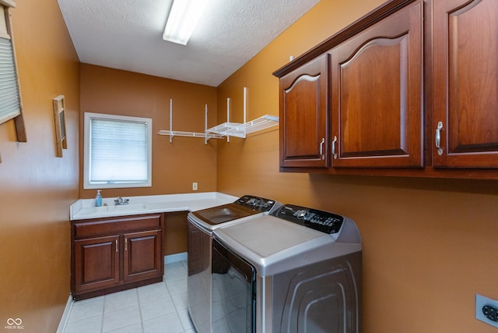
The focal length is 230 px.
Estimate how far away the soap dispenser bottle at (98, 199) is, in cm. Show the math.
Edges: (98, 189), (98, 206)
True size ≈ 20.6 cm
Size in the image = 206 − 189 = 17 px
Distance = focal length × true size / size in the image = 230 × 20.6 / 17 = 278.7 cm
